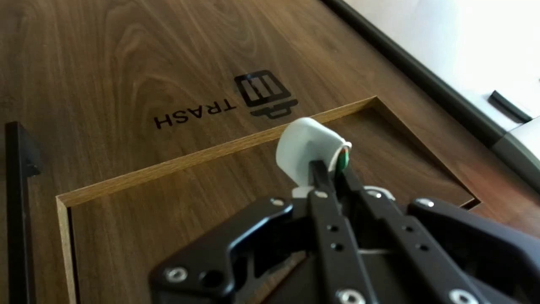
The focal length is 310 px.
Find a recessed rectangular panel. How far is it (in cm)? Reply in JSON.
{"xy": [160, 211], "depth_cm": 26.2}
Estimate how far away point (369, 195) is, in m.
0.129
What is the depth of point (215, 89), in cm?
34.3
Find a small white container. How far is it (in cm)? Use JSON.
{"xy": [306, 147], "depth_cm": 16.8}
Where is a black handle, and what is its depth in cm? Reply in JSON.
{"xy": [19, 202], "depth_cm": 20.7}
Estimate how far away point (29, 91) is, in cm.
31.1
